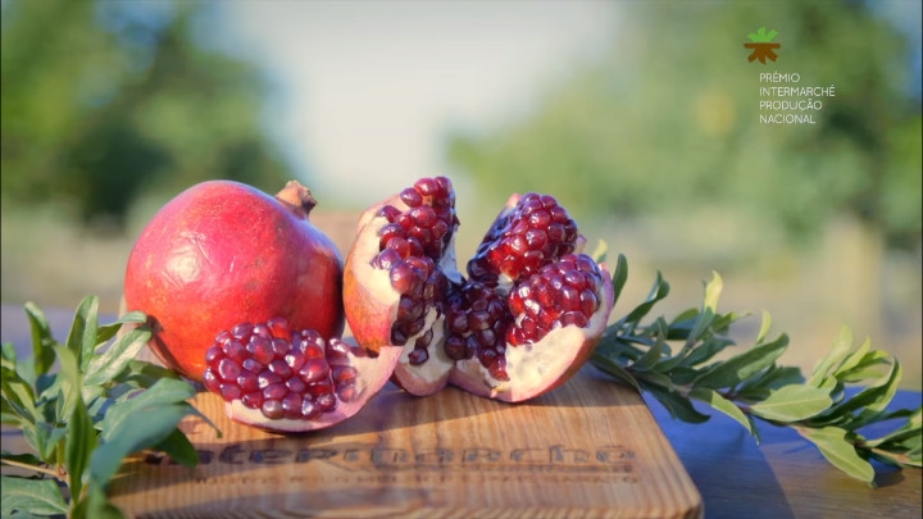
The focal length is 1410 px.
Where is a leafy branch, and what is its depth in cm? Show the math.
Location: (760, 381)
Opposite edges: (609, 327), (922, 435)
Size in pixels = √((922 − 609)² + (435 − 327)²) = 331 px
Actual size ≈ 14.0 cm
Depth = focal length × actual size / size in pixels = 1410 × 14.0 / 331 = 59.6 cm
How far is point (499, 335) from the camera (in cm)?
57.3
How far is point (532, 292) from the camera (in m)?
0.56
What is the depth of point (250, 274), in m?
0.54
